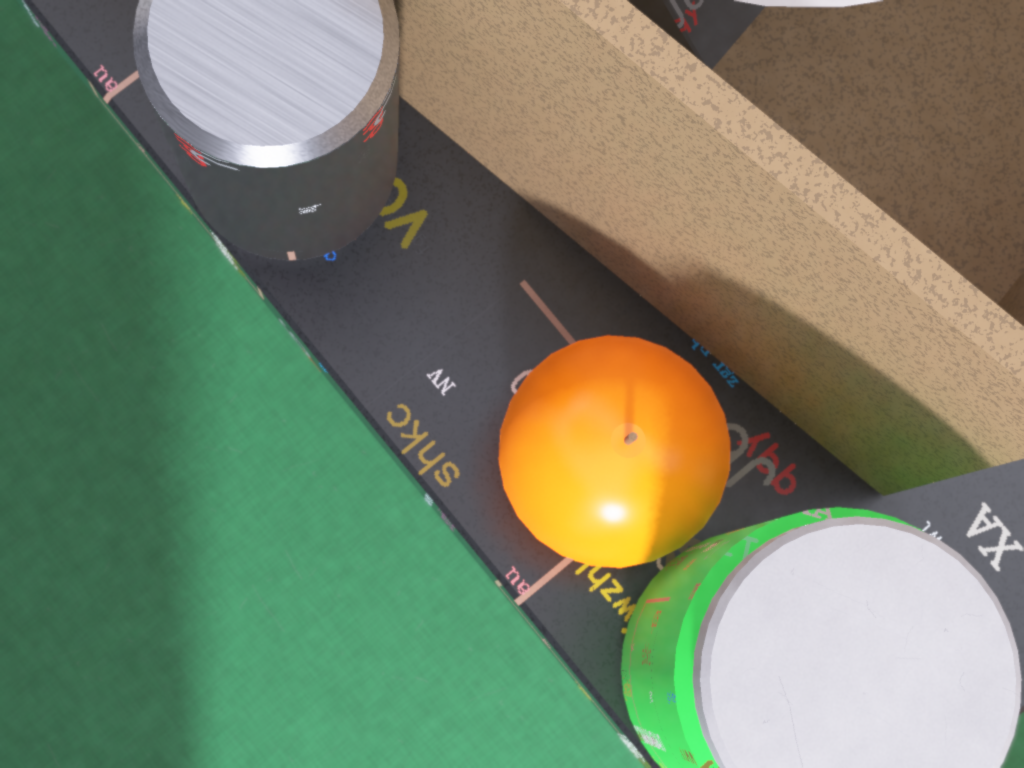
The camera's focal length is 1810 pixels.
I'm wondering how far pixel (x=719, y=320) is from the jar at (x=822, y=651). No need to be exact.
about 130 mm
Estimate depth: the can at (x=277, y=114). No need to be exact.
about 444 mm
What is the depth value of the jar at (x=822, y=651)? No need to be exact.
about 429 mm
